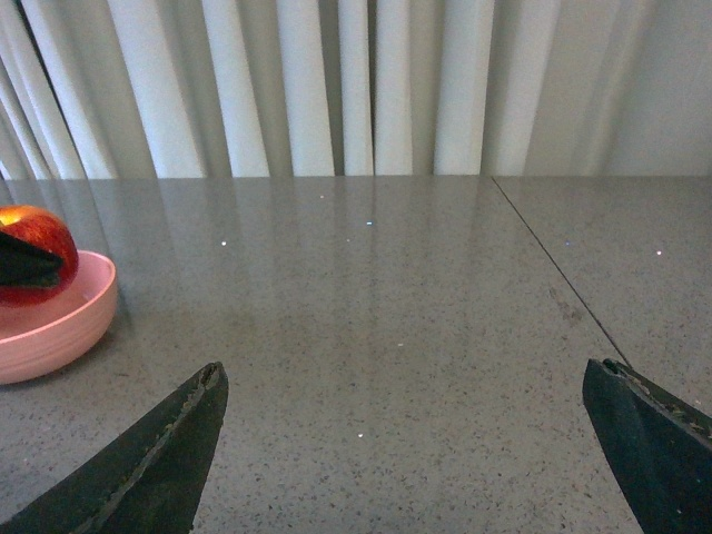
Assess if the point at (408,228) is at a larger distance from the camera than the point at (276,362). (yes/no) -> yes
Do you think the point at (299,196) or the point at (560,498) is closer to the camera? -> the point at (560,498)
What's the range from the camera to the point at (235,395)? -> 12.0 inches
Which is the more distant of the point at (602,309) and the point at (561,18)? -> the point at (561,18)
